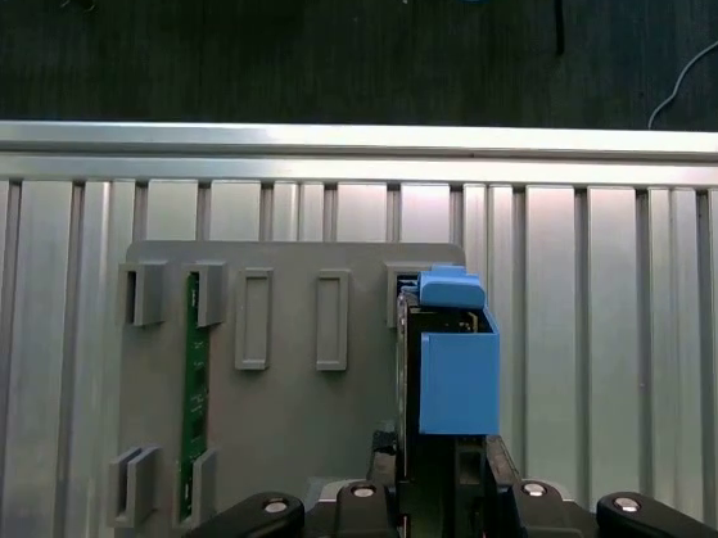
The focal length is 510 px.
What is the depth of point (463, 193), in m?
0.323
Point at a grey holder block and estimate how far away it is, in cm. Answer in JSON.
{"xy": [131, 483], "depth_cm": 27.3}
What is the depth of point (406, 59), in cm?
116.3
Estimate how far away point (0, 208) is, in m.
0.312
